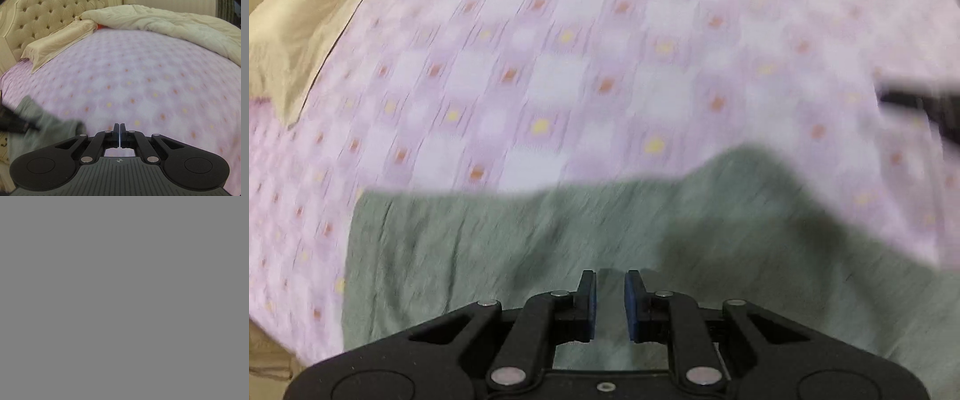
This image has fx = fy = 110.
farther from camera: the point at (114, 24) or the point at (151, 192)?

It's the point at (114, 24).

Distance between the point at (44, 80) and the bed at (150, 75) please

roughly 42.1 cm

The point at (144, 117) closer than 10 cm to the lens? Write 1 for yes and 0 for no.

0

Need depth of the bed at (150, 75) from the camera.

Its depth is about 31.9 cm.

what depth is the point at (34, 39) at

The point at (34, 39) sits about 67.9 cm away.

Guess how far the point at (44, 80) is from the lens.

39.4 cm or so.

